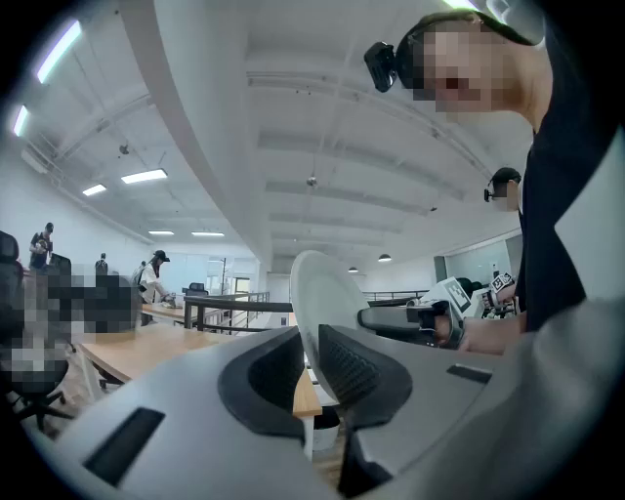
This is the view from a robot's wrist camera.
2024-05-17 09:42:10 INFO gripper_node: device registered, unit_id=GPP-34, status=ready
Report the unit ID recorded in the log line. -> GPP-34
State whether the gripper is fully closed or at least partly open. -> Partly open
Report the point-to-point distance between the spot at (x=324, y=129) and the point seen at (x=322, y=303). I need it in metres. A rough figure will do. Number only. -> 2.9
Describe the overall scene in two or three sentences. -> A fisheye view shows a bright, white-walled room with ceiling beams, strip lights, wooden tables and office chairs. In the foreground, a grey gripper with black textured pads has a round white plate between its jaws. Several people are around the room, including one close by on the right wearing a dark top and a head-mounted device.
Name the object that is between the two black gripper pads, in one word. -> Plate
